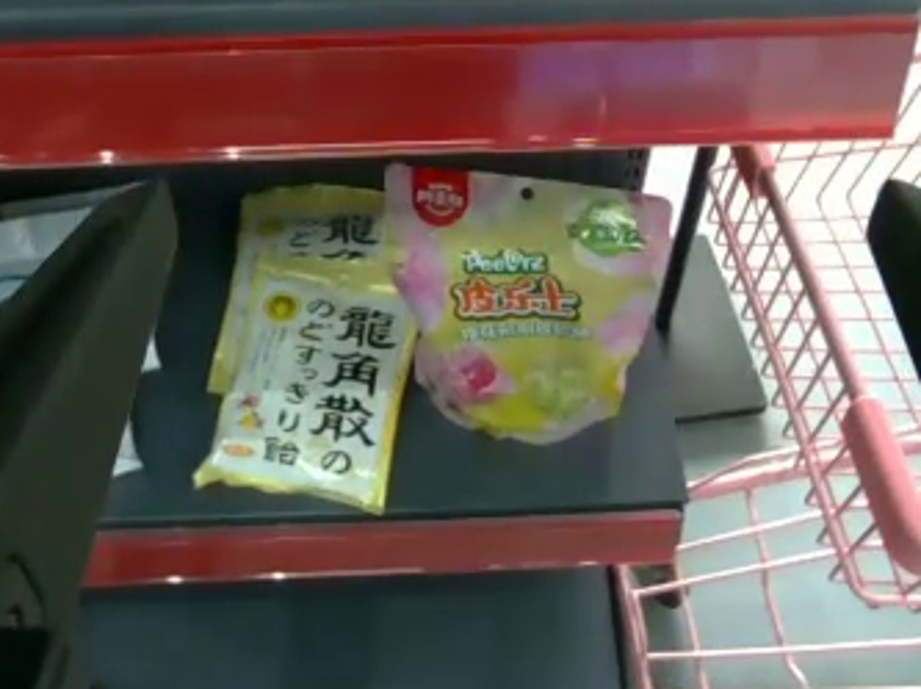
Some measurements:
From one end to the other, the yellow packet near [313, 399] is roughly seven inches.
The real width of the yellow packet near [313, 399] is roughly five inches.
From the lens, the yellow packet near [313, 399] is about twenty-five inches away.
